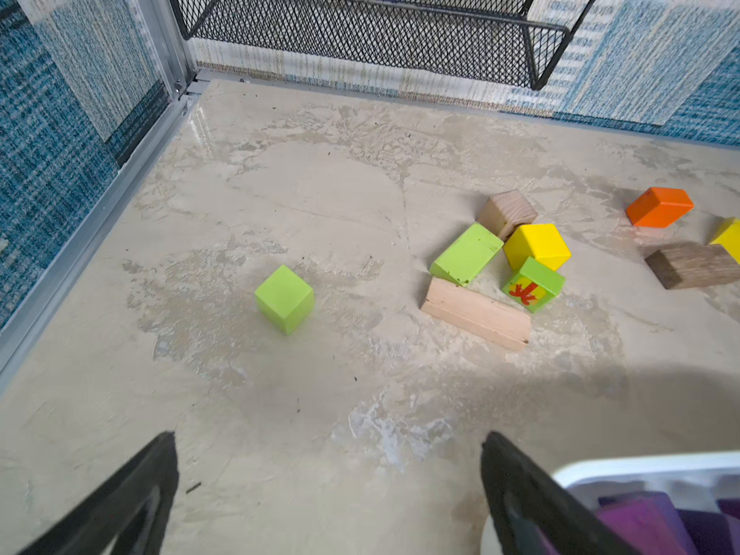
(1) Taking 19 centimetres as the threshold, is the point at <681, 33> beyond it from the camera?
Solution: Yes.
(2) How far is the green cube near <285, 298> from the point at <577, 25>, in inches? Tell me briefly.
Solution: The 3D distance between the green cube near <285, 298> and the point at <577, 25> comes to 10.9 inches.
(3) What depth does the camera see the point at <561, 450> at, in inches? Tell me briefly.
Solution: In camera coordinates, the point at <561, 450> has a depth of 8.6 inches.
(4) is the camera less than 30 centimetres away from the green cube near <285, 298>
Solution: Yes.
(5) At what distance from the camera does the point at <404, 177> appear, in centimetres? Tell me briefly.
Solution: In this image, the depth of the point at <404, 177> is roughly 32.3 centimetres.
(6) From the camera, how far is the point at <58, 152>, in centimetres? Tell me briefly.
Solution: The camera is separated from the point at <58, 152> by 26.2 centimetres.
